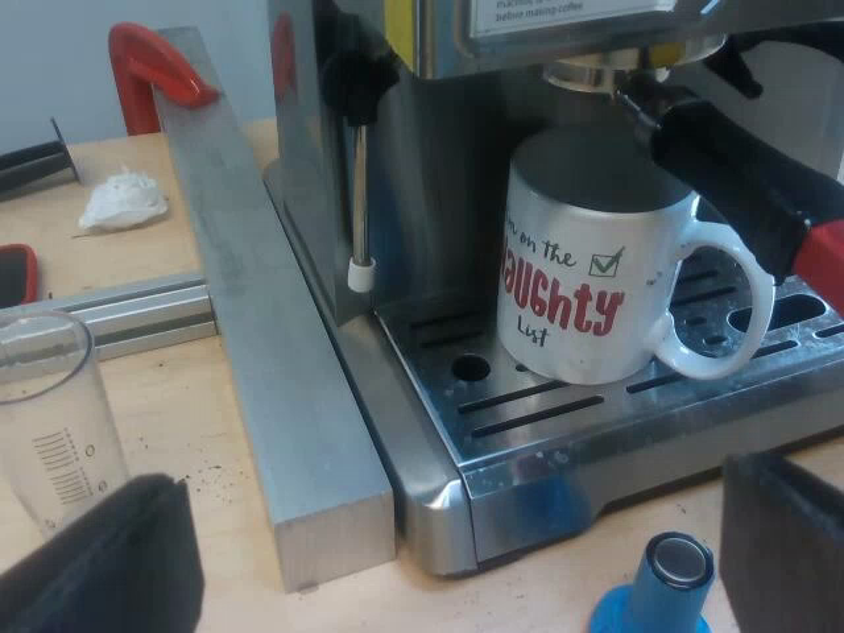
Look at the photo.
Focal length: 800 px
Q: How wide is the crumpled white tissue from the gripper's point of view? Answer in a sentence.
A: The span of the crumpled white tissue from edge to edge is 53 mm.
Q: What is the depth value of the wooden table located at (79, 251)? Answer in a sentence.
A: The range from the camera to the wooden table is 534 mm.
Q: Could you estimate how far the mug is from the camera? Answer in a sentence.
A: Relative to the camera, the mug sits at a depth of 331 mm.
